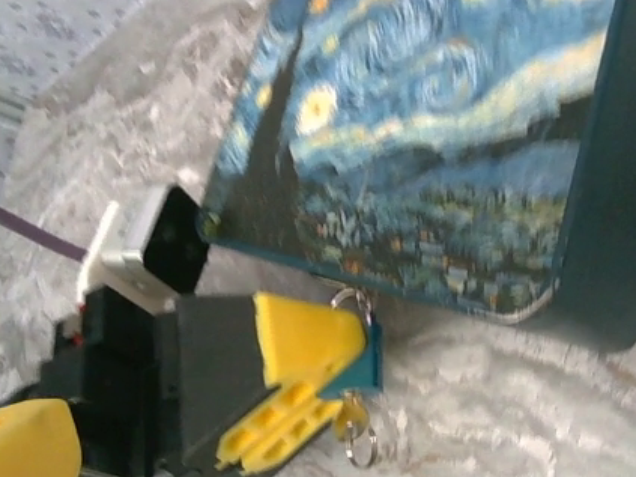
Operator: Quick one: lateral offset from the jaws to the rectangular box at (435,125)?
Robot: 21 mm right
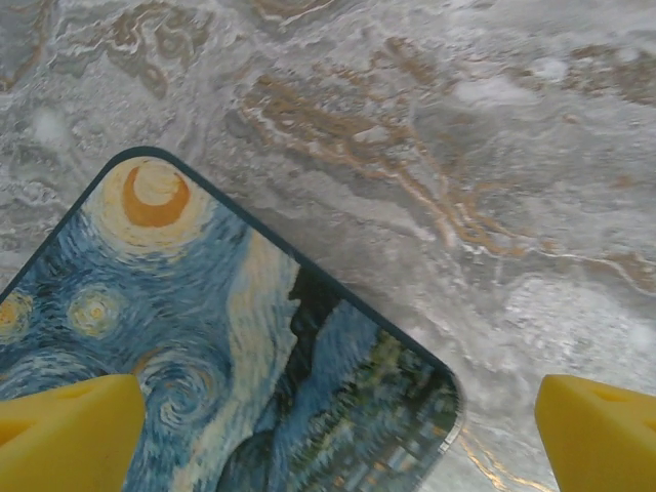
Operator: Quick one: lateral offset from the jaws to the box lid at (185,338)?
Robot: 43 mm left
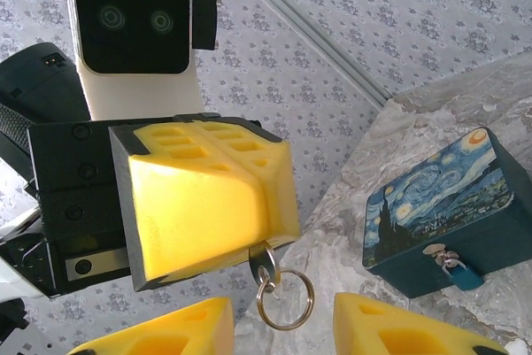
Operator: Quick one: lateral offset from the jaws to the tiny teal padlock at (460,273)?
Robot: 179 mm right
